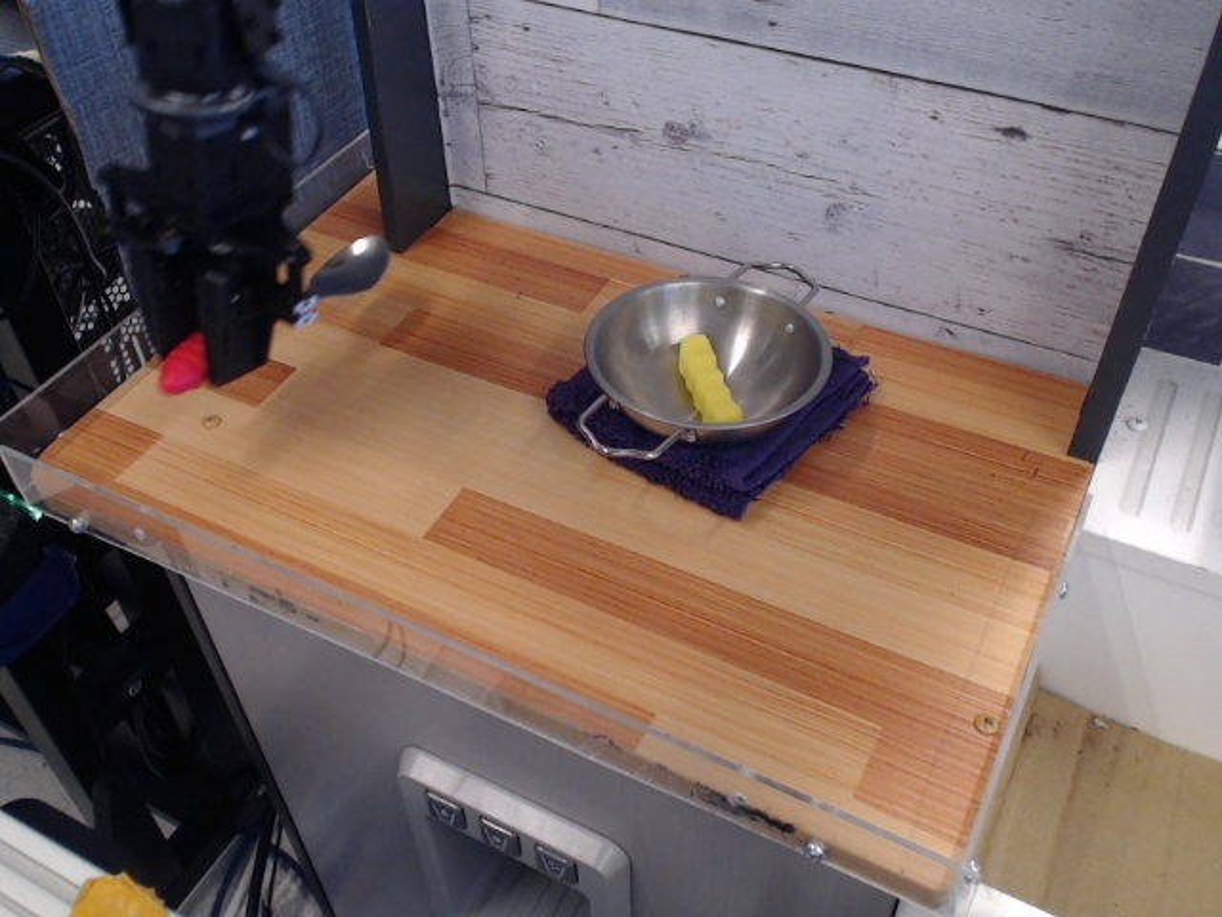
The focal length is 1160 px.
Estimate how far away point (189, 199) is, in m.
0.412
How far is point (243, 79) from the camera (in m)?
0.413
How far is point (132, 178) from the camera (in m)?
0.441
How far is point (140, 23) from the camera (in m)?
0.381
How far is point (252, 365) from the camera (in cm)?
46.0
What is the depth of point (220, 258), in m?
0.436
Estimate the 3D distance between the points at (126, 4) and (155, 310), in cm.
11.3
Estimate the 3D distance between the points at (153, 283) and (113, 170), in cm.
4.7
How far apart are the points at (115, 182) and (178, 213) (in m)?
0.038
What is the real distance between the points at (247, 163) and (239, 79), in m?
0.029
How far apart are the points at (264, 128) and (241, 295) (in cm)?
6.0
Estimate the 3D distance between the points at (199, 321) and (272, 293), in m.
0.067
